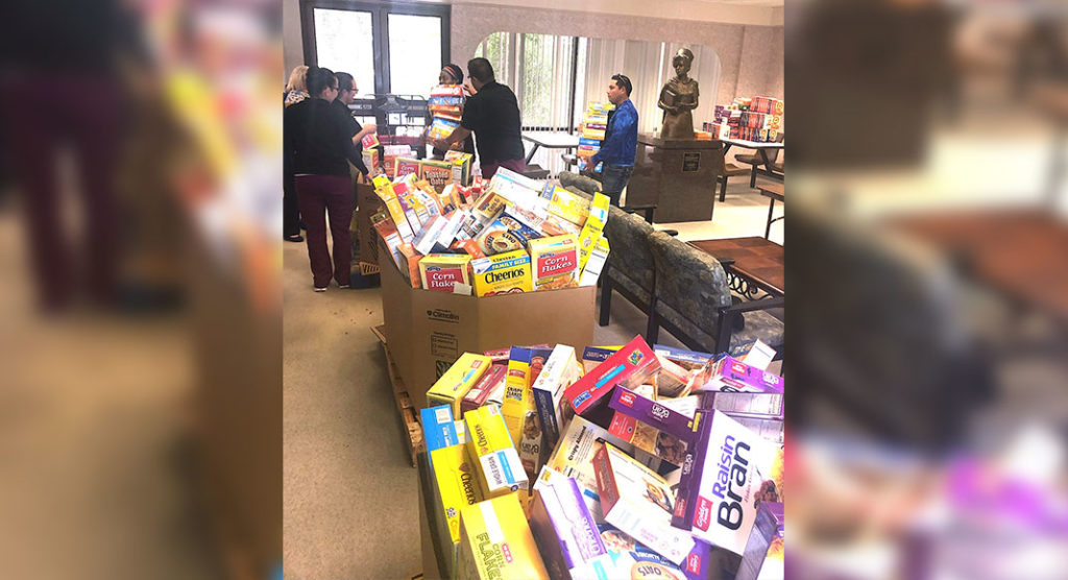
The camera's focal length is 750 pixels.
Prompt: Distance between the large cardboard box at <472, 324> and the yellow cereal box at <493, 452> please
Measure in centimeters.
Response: Roughly 118.8 centimeters.

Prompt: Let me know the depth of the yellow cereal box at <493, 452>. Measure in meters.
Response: Roughly 2.029 meters.

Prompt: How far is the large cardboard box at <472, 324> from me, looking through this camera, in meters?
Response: Roughly 3.172 meters.

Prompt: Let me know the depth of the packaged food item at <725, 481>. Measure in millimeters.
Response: Roughly 1929 millimeters.

